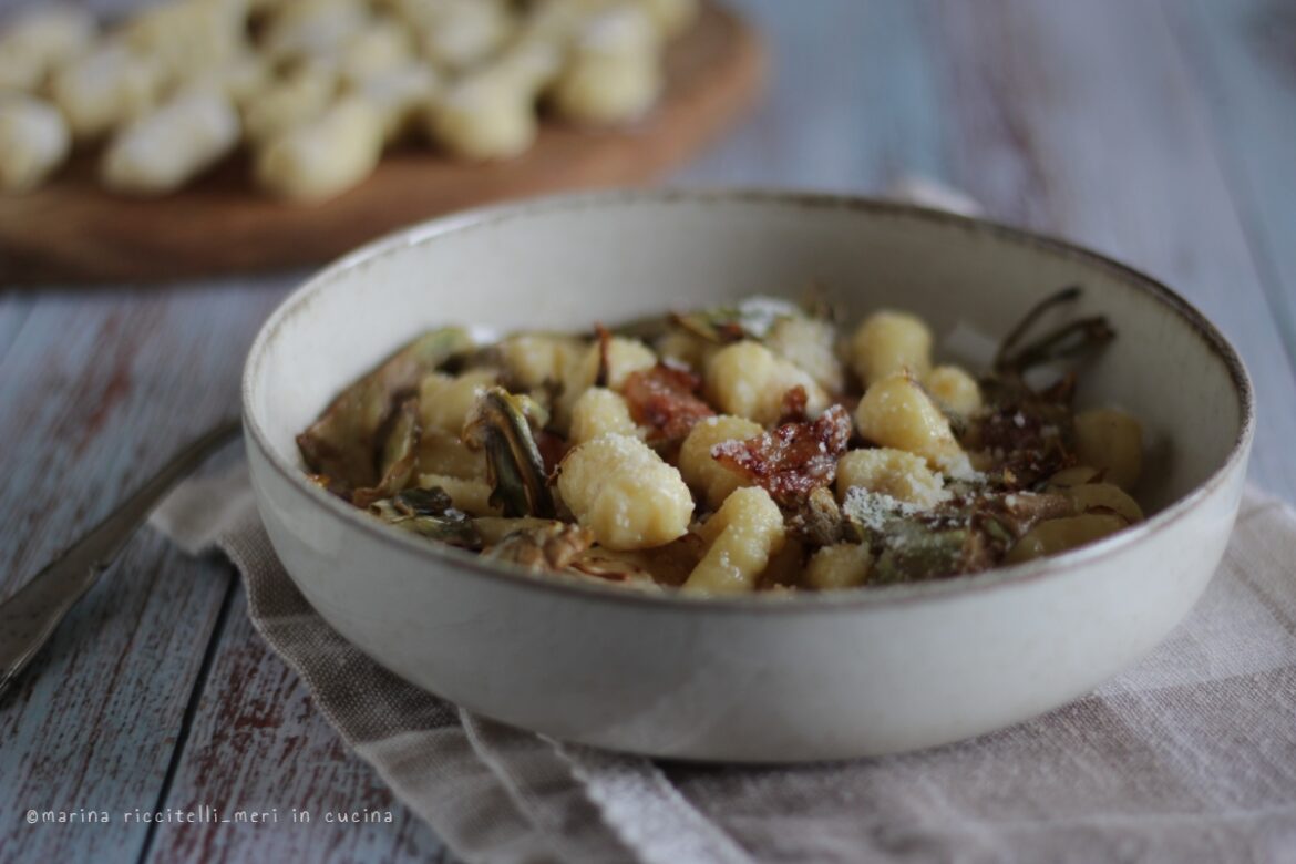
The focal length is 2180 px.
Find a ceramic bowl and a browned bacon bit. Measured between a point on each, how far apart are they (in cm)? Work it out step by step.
Ceramic bowl: at (748, 643), depth ≈ 37.0 cm
Browned bacon bit: at (791, 456), depth ≈ 44.5 cm
Difference in the image plane ≈ 3.3 cm
Depth difference = 44.5 - 37.0 = 7.5 cm
Distance = √(difference in the image plane² + depth difference²) = √(3.3² + 7.5²) = 8.2 cm
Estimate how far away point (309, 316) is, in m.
0.480
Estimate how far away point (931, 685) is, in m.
0.379
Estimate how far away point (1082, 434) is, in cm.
47.3
